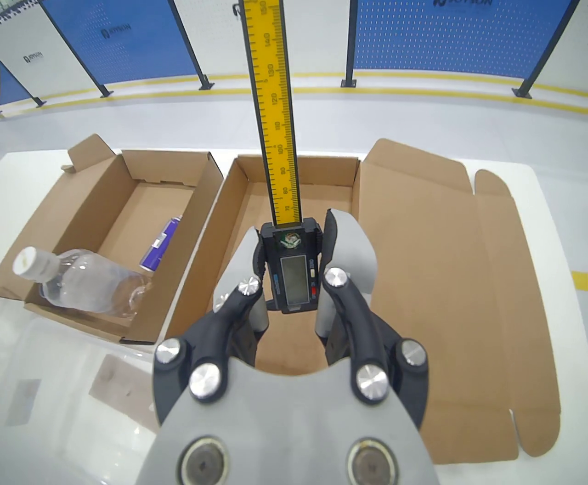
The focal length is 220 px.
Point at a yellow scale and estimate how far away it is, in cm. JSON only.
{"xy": [264, 31], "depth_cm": 8.2}
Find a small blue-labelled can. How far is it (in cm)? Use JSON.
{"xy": [149, 262], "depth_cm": 32.8}
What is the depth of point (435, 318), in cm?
25.0
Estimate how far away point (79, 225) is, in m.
0.377
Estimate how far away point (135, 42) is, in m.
2.040
